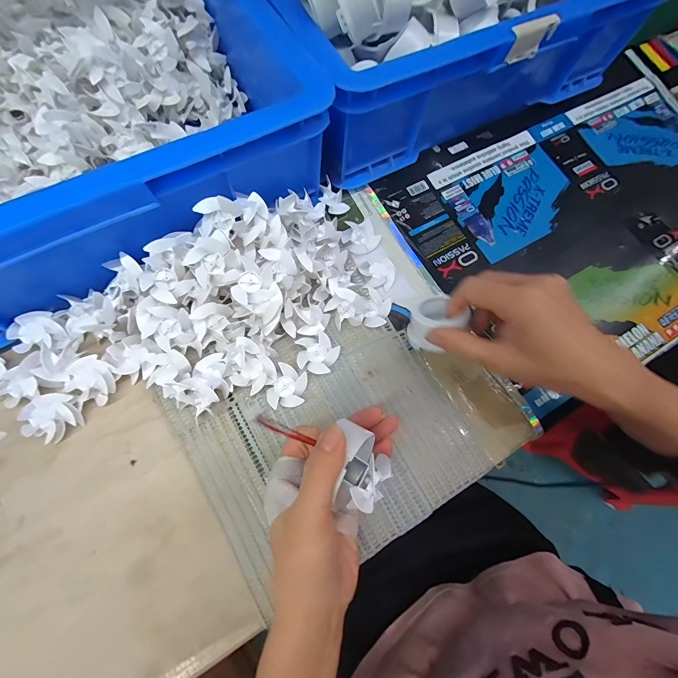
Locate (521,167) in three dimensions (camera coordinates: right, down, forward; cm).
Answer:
(22.0, -20.6, 39.8)

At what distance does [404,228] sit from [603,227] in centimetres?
23.3

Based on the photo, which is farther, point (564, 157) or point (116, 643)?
point (564, 157)

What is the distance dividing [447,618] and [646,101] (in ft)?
2.221

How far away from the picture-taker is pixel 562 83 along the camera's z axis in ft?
1.337

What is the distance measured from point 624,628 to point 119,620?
343 millimetres

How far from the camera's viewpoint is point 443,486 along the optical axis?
0.932 ft

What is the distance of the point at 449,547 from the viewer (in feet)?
1.433

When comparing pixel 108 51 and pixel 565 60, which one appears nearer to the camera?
pixel 108 51

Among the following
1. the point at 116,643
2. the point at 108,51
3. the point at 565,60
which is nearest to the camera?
the point at 116,643

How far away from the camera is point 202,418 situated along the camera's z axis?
0.289 m

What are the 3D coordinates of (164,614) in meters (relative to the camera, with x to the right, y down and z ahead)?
(-0.129, 0.203, 0.244)

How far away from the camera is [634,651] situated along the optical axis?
0.197 m

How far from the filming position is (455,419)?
0.304 meters

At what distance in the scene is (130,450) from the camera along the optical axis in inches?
11.06

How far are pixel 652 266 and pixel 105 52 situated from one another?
1.909 ft

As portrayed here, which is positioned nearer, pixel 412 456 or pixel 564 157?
pixel 412 456

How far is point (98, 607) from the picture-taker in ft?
0.793

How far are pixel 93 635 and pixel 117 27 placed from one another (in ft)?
1.695

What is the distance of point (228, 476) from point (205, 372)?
0.294 ft

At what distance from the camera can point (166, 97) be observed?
0.333 meters

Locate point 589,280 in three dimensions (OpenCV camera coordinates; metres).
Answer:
(0.271, -0.064, 0.358)

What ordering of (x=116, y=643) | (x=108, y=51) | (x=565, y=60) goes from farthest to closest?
(x=565, y=60) → (x=108, y=51) → (x=116, y=643)
